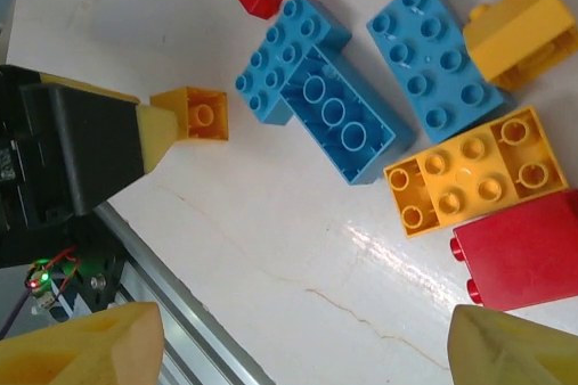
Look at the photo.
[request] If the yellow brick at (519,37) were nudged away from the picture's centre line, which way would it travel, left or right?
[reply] Right.
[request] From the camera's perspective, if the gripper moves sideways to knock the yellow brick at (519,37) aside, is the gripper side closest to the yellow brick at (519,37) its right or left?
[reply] Right.
